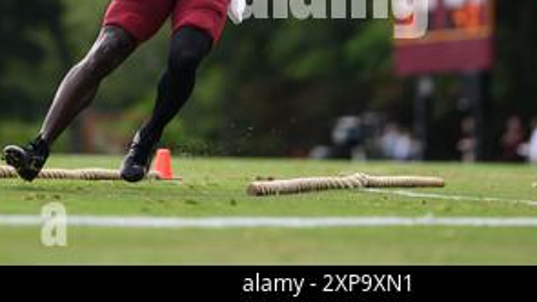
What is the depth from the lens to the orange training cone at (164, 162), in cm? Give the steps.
Edges: (159, 148), (164, 180)
Actual size across the view: about 19.5 cm
Size in the image = sqrt((164 - 159)^2 + (180 - 148)^2) = 32 px
Focal length: about 1570 px
Depth = focal length * actual size / size in the image = 1570 * 19.5 / 32 = 956.7 cm
